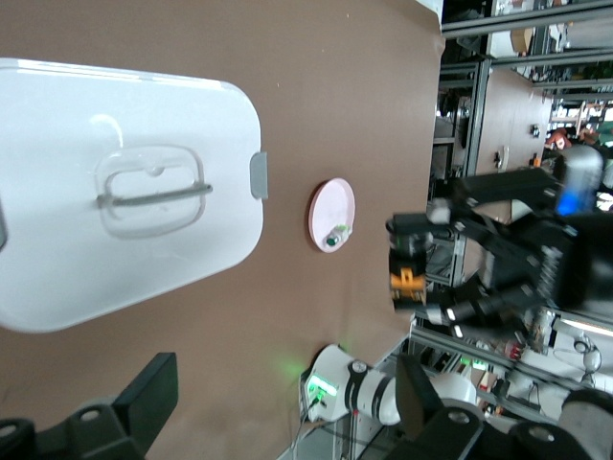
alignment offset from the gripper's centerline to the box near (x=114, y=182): 18 cm left and 10 cm up
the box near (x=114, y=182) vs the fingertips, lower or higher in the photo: higher
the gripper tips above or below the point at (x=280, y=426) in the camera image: above
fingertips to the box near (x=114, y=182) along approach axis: 21 cm
